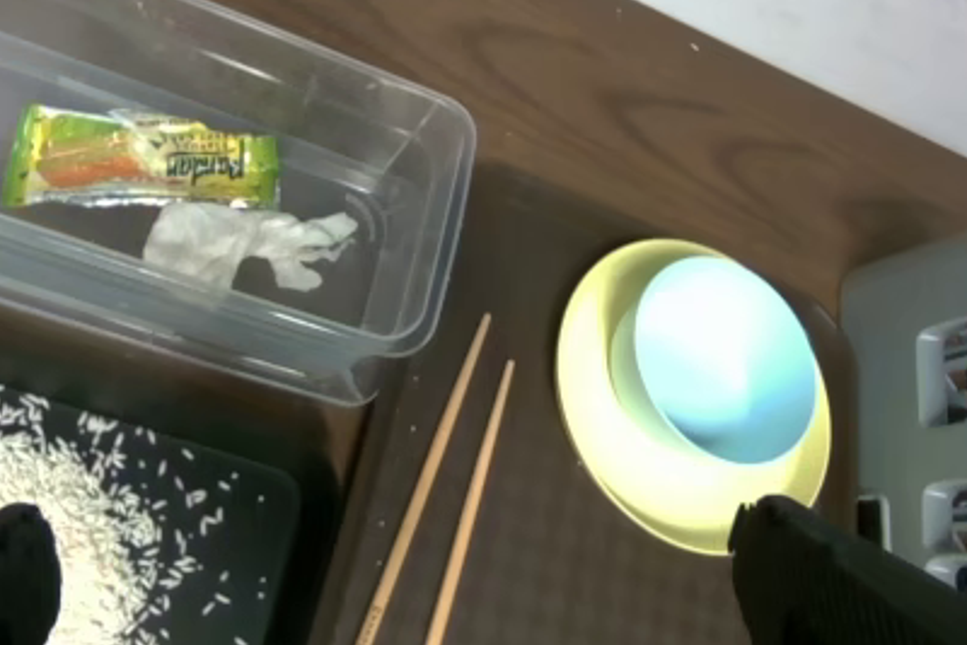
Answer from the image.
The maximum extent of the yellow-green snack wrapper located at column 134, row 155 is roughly 13.1 centimetres.
